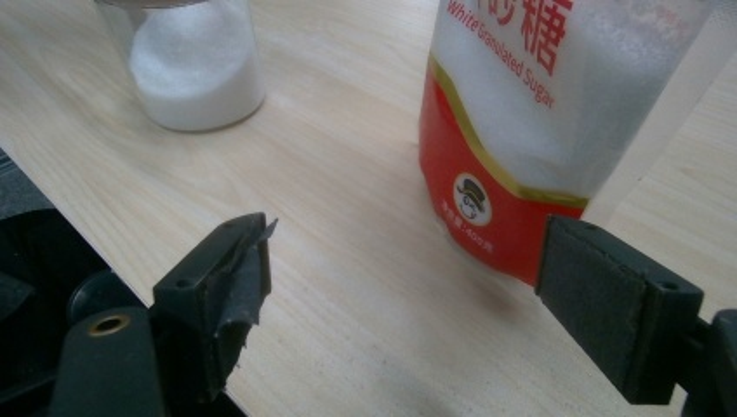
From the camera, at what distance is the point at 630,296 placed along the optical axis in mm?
70

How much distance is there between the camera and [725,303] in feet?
0.548

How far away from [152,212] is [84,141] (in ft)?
0.283

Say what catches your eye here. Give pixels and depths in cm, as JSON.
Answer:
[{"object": "bag", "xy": [522, 131], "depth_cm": 12.2}]

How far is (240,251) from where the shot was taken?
0.080m

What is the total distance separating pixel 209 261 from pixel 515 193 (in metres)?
0.103

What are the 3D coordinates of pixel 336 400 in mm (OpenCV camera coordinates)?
(-11, 70, 136)

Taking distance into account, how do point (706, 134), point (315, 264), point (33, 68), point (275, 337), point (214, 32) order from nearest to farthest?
point (275, 337) < point (315, 264) < point (214, 32) < point (706, 134) < point (33, 68)

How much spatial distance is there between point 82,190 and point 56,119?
8.2 cm

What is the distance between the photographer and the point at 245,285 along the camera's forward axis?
0.081 metres

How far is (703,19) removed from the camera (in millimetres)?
78

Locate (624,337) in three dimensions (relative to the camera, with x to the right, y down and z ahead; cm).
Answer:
(4.9, 2.5, 7.1)

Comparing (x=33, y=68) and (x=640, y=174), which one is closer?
(x=640, y=174)

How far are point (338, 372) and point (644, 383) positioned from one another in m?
0.101

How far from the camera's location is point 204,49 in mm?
204

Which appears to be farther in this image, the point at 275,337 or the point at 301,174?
the point at 301,174

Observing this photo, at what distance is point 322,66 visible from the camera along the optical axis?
0.956 feet

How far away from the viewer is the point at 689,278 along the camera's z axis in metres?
0.175
